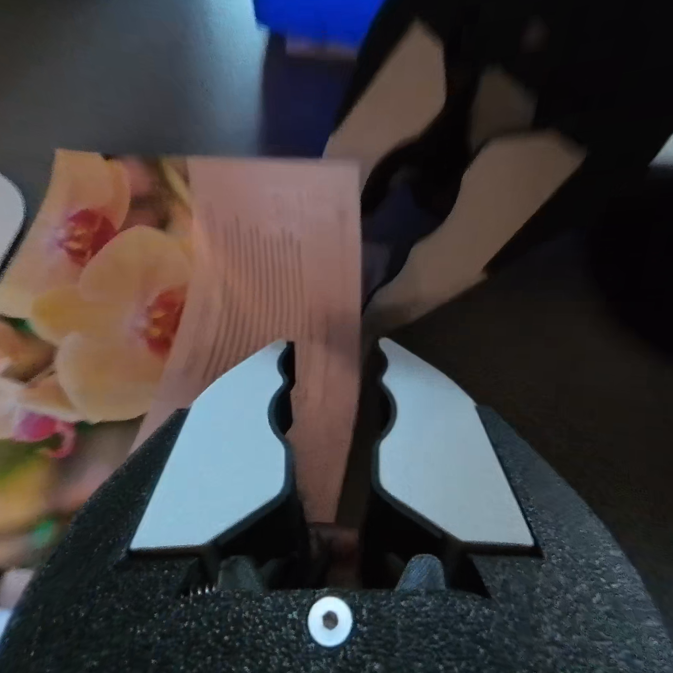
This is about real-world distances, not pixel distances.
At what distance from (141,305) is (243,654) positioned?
16.4 cm

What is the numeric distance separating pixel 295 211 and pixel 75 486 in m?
0.142

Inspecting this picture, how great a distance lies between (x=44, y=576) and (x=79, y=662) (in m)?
0.017

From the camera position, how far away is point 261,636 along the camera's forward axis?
0.146 feet

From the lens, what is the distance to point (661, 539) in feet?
0.520

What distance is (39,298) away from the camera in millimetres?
170

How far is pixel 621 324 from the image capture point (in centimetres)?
20.0

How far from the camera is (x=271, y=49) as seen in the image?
24.9 centimetres

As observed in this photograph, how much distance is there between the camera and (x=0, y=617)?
0.395ft

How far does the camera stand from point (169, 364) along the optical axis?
0.165 meters

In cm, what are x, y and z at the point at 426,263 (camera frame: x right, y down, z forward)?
(3.1, -2.4, 13.0)

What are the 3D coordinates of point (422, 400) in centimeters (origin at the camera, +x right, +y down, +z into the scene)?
(2.3, 1.7, 9.5)

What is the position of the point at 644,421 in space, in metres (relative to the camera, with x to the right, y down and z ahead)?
(0.152, 0.043, 0.180)

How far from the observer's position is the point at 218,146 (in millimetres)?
215

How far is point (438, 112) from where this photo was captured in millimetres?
127

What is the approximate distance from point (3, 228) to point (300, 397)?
0.166 m

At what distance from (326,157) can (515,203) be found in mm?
69
